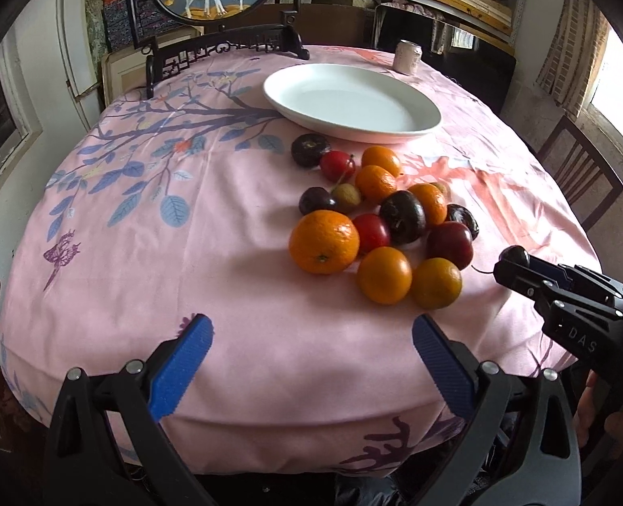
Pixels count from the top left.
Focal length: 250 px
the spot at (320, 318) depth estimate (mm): 156
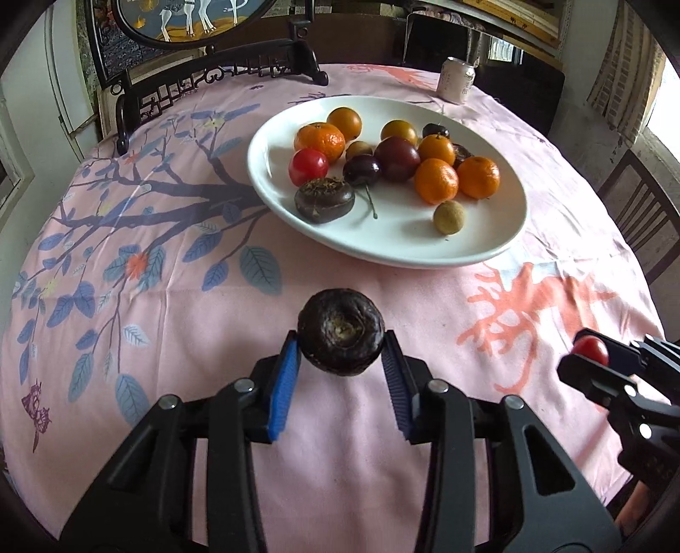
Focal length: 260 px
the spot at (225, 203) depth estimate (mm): 202
